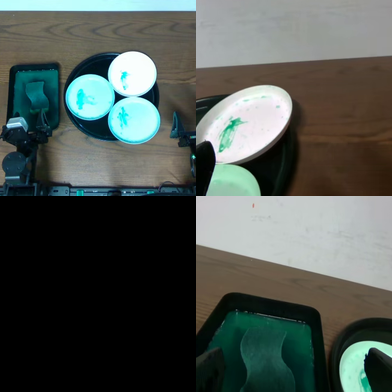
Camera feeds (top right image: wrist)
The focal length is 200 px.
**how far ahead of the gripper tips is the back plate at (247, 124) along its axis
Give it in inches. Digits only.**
8.8

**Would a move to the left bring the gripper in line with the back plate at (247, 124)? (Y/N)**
Y

